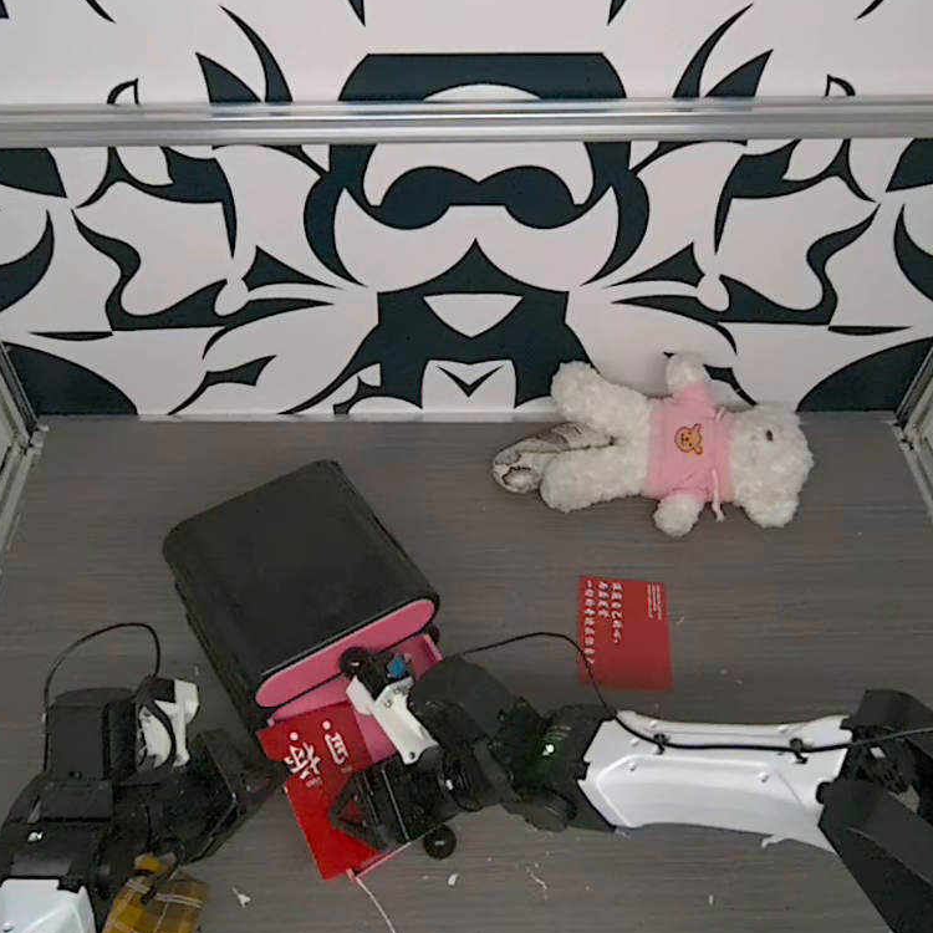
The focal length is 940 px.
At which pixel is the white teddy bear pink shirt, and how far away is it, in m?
(697, 448), 1.093 m
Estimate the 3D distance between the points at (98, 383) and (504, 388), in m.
0.529
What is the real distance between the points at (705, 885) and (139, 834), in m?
0.509
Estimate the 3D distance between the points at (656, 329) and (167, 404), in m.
0.640
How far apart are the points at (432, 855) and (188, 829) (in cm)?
23.3
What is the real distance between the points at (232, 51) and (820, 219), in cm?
64.9
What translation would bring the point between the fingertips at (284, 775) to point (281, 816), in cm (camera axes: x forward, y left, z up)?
-1.5, 0.0, -3.1
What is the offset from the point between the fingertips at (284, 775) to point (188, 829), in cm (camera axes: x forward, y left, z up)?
-10.7, 5.7, -1.1
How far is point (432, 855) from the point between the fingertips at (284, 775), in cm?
15.1
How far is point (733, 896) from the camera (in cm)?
85.8
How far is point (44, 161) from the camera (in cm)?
99.1
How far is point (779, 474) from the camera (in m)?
1.078
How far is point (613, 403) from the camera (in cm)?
111.7
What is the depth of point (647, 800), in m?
0.597
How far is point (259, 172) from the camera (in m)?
1.002
